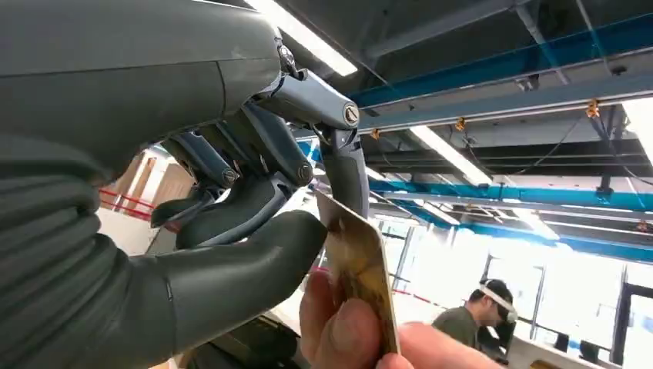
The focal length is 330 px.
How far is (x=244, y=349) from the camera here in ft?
2.056
